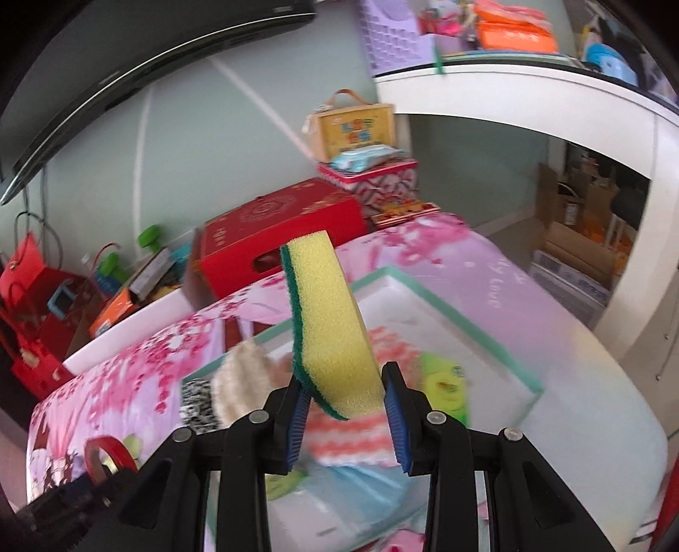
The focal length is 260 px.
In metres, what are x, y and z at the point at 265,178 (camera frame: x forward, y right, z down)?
(0.631, -0.215, -0.327)

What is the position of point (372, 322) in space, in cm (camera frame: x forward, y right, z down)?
(29.6, 3.3, 2.6)

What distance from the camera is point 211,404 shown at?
0.224m

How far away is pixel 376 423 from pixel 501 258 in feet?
0.996

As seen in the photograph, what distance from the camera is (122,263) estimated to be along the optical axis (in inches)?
21.77

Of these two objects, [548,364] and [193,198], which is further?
[193,198]

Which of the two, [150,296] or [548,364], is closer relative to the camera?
[548,364]

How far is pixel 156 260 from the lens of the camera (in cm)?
45.8

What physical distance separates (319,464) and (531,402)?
0.597ft

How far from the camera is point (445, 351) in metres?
0.243

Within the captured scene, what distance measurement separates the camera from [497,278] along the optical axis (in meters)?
0.303

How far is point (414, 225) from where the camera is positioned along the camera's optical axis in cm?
43.4

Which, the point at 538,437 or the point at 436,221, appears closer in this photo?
the point at 538,437

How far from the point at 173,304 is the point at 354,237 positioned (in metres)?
0.375

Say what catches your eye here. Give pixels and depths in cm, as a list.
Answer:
- sponge (331, 323): 11.2 cm
- striped cloth (352, 437): 16.3 cm
- tray (450, 314): 25.2 cm
- cream knit (242, 382): 16.2 cm

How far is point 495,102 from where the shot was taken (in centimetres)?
28.5

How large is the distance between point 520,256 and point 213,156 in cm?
126.5

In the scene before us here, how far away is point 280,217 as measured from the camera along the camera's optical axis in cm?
49.5
